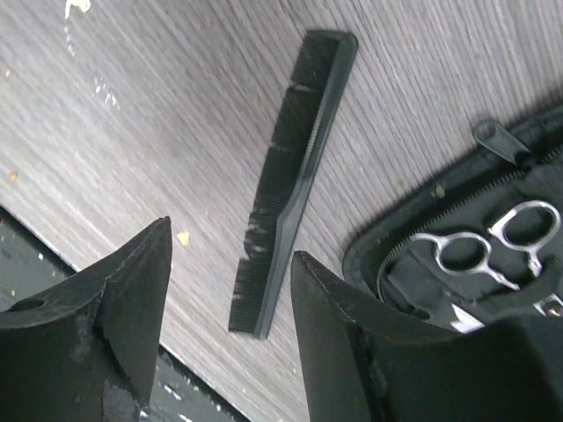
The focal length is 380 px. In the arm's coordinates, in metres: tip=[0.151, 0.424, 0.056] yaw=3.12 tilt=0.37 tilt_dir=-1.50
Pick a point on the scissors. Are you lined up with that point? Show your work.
Scissors: at (530, 248)
Going straight down, the gripper lands at: (231, 206)
Offset right in the image ~ 0.141 m
Offset up in the image ~ -0.013 m
Image right, in the arm's axes = (cos(yaw), sin(yaw)) = (cos(3.12), sin(3.12)) = (-1.000, 0.022)
Image up, in the arm's axes = (-sin(yaw), cos(yaw)) = (-0.022, -1.000)
Move = offset right * image right + offset up * image up = 0.141 * (-1.000, 0.022) + (-0.013) * (-0.022, -1.000) = (-0.141, 0.016) m
Goal = tip + move = (0.151, 0.424) + (-0.141, 0.016) = (0.010, 0.440) m
Distance to move = sqrt((-0.141)**2 + 0.016**2) = 0.142 m
Lined up (within 0.02 m)? 0.142 >= 0.02, so no
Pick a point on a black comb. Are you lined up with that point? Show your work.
Black comb: at (327, 53)
Going straight down, the gripper lands at: (231, 206)
Offset right in the image ~ 0.038 m
Offset up in the image ~ 0.070 m
Image right, in the arm's axes = (cos(yaw), sin(yaw)) = (cos(3.12), sin(3.12)) = (-1.000, 0.022)
Image up, in the arm's axes = (-sin(yaw), cos(yaw)) = (-0.022, -1.000)
Move = offset right * image right + offset up * image up = 0.038 * (-1.000, 0.022) + 0.070 * (-0.022, -1.000) = (-0.040, -0.069) m
Goal = tip + move = (0.151, 0.424) + (-0.040, -0.069) = (0.111, 0.355) m
Distance to move = sqrt((-0.040)**2 + (-0.069)**2) = 0.080 m
Lined up (within 0.02 m)? 0.080 >= 0.02, so no
